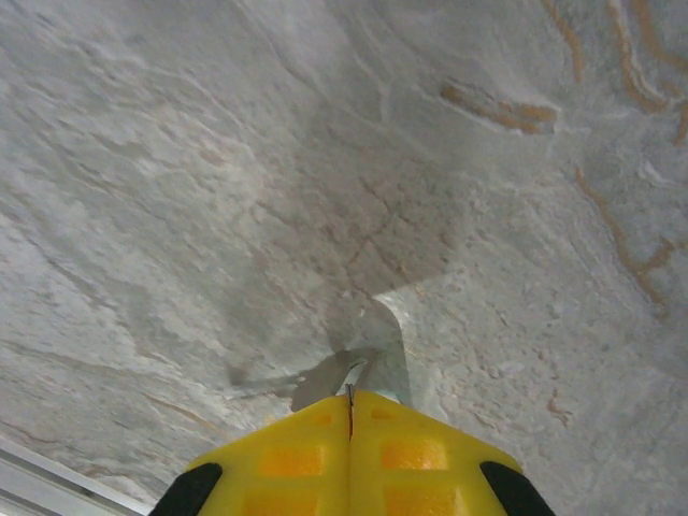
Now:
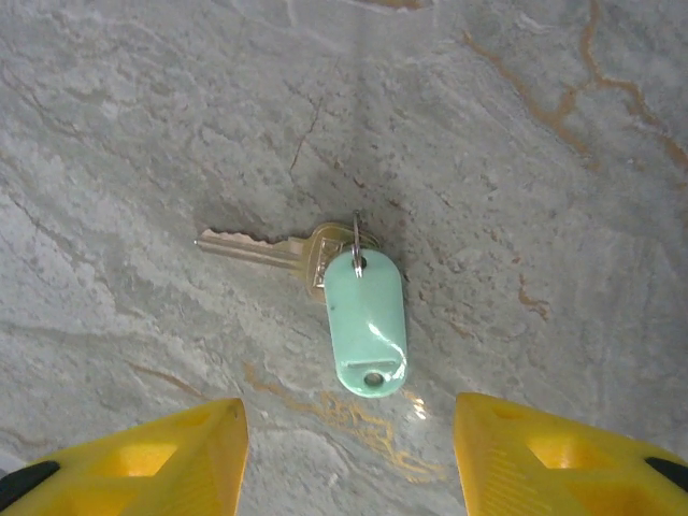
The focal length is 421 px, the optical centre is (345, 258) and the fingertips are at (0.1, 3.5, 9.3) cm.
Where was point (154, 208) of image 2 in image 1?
[188, 271]
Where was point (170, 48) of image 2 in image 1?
[229, 116]
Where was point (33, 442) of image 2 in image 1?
[42, 439]
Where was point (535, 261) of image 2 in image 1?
[573, 382]
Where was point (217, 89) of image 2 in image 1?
[279, 171]
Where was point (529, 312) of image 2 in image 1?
[552, 417]
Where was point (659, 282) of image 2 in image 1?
[681, 415]
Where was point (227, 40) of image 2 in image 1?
[300, 120]
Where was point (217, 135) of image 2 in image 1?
[271, 217]
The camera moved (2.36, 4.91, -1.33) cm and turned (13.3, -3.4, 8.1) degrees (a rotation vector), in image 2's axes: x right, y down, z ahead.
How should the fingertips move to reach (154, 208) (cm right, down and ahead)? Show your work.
In image 1: (188, 271)
Lens distortion: small
With the camera's turn undone = (188, 271) rotated by (-13.3, 3.4, -8.1) degrees = (221, 391)
Disparity in y = 391 - 208 = 183 px
Pixels from centre = 391 - 258 = 133 px
Depth = (focal length * move down - pixels from centre * move ahead) / disparity = (421 * 4.91 - 133 * (-1.33)) / 183 = (2067.11 - (-176.89)) / 183 = 2244 / 183 = 12.3 cm
Right of the camera = (x - centre x) * depth / focal length = (154 - 345) * 12.3 / 421 = -5.6 cm
Down from the camera = (y - centre y) * depth / focal length = (208 - 258) * 12.3 / 421 = -1.5 cm
From the fingertips = (right, down, depth) - fingertips = (-5.6, -1.5, 12.3) - (0.1, 3.5, 9.3) = (-5.7, -5.0, 3.0) cm
Is that point where the fingertips would close? no
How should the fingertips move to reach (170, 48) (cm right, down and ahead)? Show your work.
In image 1: (229, 116)
Lens distortion: small
With the camera's turn undone = (229, 116) rotated by (-13.3, 3.4, -8.1) degrees = (249, 234)
Disparity in y = 234 - 48 = 186 px
Pixels from centre = 234 - 258 = -24 px
Depth = (focal length * move down - pixels from centre * move ahead) / disparity = (421 * 4.91 - (-24) * (-1.33)) / 186 = (2067.11 - 31.92) / 186 = 2035.19 / 186 = 10.9 cm
Right of the camera = (x - centre x) * depth / focal length = (170 - 345) * 10.9 / 421 = -4.5 cm
Down from the camera = (y - centre y) * depth / focal length = (48 - 258) * 10.9 / 421 = -5.4 cm
From the fingertips = (right, down, depth) - fingertips = (-4.5, -5.4, 10.9) - (0.1, 3.5, 9.3) = (-4.6, -8.9, 1.6) cm
Is that point where the fingertips would close? no
